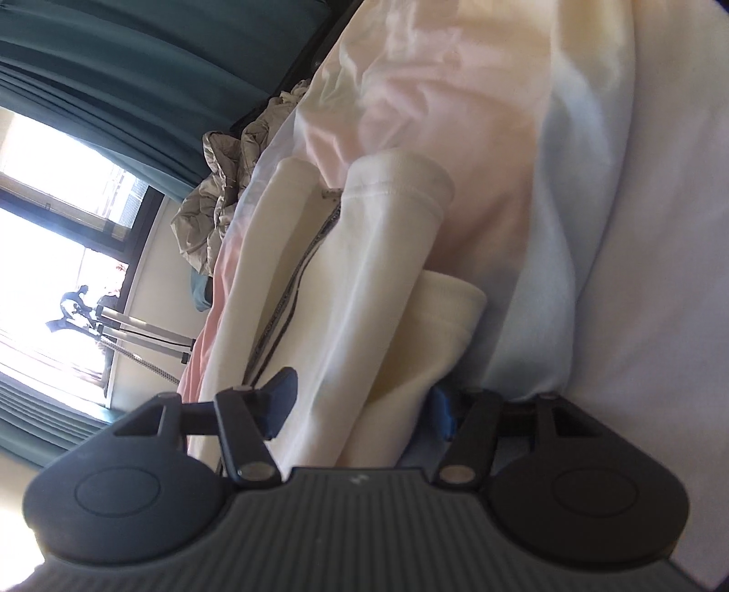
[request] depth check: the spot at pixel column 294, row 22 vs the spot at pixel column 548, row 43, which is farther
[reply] I'd go with the spot at pixel column 294, row 22.
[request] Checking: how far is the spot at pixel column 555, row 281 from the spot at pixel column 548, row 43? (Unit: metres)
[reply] The distance is about 0.157 m.
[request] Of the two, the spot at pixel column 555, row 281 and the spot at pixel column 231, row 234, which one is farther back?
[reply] The spot at pixel column 231, row 234 is deeper.
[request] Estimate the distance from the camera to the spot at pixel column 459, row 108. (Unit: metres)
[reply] Roughly 0.193 m.
